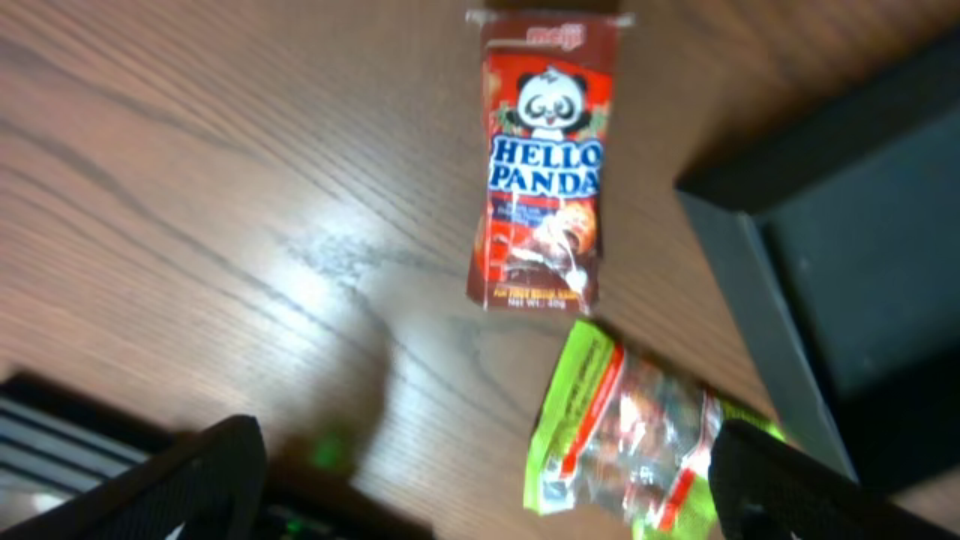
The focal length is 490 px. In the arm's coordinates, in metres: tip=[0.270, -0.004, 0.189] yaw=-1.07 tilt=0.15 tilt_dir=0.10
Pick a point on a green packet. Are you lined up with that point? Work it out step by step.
Green packet: at (632, 417)
Where the gripper would land: (461, 221)
Gap right in the image ≈ 0.106 m
Gap up in the image ≈ -0.117 m
Image right, in the arm's axes = (cos(yaw), sin(yaw)) = (cos(-1.07), sin(-1.07)) = (0.480, -0.877)
Image up, in the arm's axes = (-sin(yaw), cos(yaw)) = (0.877, 0.480)
Move = gap right × image right + gap up × image up = 0.106 × (0.480, -0.877) + (-0.117) × (0.877, 0.480) = (-0.052, -0.149) m
New position = tip + move = (0.270, -0.004) + (-0.052, -0.149) = (0.218, -0.153) m
Length of the move = √((-0.052)² + (-0.149)²) = 0.158 m
Lined up (within 0.02 m)? 0.158 ≥ 0.02, so no
